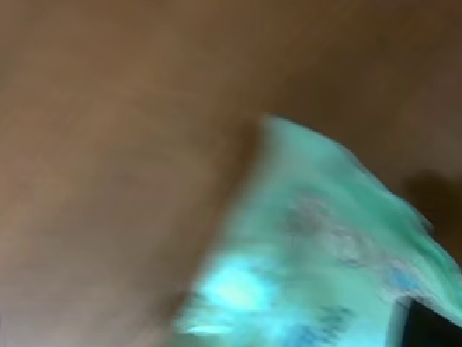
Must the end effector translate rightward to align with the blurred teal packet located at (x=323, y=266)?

Yes.

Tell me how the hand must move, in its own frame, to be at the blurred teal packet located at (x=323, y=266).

Right by 1.8 inches, down by 1.3 inches, forward by 2.3 inches.

